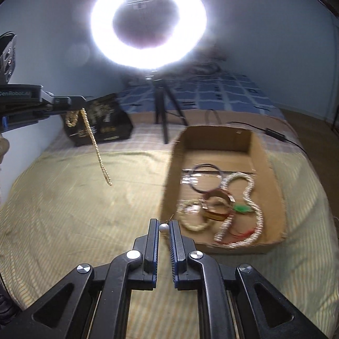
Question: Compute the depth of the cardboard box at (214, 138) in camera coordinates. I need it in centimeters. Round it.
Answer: Roughly 36 cm

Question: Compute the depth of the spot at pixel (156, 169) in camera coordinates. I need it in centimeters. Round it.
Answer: Roughly 36 cm

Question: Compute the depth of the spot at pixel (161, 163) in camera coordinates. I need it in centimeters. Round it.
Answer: Roughly 37 cm

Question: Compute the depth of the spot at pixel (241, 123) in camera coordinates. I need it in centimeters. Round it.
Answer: Roughly 47 cm

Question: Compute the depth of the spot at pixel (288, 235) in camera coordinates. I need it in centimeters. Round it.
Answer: Roughly 20 cm

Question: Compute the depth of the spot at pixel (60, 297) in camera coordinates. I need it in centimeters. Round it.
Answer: Roughly 4 cm

